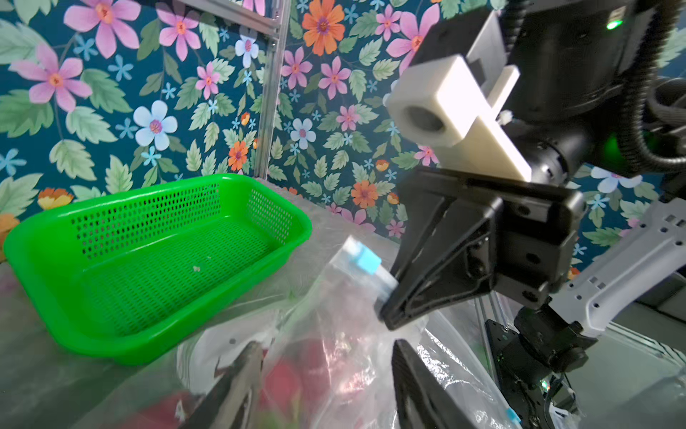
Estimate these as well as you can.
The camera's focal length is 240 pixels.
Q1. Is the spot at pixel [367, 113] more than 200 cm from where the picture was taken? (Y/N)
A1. N.

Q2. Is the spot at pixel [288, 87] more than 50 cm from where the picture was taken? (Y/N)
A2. Y.

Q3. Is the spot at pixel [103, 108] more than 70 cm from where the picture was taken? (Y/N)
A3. N.

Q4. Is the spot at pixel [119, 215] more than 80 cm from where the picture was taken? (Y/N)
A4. N.

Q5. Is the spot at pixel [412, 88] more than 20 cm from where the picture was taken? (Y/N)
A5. N.

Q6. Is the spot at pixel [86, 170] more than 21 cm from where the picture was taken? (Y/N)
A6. Y.

